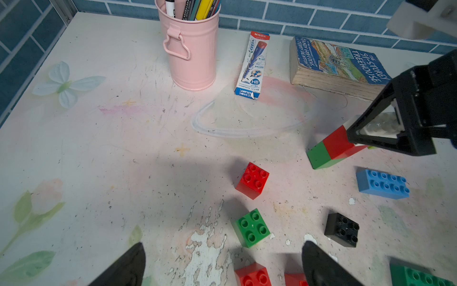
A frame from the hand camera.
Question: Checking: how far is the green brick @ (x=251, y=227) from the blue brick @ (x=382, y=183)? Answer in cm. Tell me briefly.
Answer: Best guess: 22.8 centimeters.

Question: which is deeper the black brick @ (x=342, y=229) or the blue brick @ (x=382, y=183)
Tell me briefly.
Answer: The blue brick is more distant.

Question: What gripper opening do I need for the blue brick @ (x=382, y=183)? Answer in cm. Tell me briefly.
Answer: 3.6 centimeters wide.

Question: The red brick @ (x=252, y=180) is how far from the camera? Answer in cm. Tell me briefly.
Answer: Maybe 21.9 centimeters.

